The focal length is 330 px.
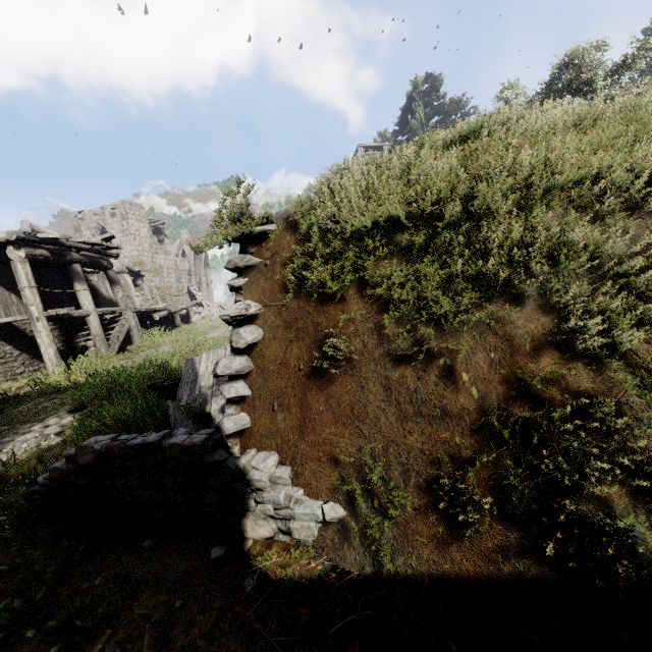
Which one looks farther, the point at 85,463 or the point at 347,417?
the point at 85,463

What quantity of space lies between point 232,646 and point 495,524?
1829mm

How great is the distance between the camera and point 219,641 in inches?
83.2

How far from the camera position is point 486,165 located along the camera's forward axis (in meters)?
2.61

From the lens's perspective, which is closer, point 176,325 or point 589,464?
point 589,464

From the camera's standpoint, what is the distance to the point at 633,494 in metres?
1.74

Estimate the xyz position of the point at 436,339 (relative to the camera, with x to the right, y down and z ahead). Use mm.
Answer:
(844, 105, 2490)

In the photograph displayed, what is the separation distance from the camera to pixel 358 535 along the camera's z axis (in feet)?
8.11

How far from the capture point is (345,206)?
112 inches

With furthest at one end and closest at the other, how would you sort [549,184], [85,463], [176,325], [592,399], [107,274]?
1. [176,325]
2. [107,274]
3. [85,463]
4. [549,184]
5. [592,399]

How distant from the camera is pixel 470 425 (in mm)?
2273

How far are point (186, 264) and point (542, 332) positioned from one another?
36.6 metres

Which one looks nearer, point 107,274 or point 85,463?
point 85,463

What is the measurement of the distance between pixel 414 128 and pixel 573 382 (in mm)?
34788

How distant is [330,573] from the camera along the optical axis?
246cm

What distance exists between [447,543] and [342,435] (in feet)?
3.31

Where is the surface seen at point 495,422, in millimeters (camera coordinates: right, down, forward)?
(1113, 632, 2139)

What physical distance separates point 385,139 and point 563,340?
152 feet

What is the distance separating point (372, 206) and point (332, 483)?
2.36 metres

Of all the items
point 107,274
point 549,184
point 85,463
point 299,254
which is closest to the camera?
point 549,184

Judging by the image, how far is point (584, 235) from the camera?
7.61 feet

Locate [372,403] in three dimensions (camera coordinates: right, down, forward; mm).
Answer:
(373, 627, 2621)

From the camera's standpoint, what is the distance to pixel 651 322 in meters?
2.03
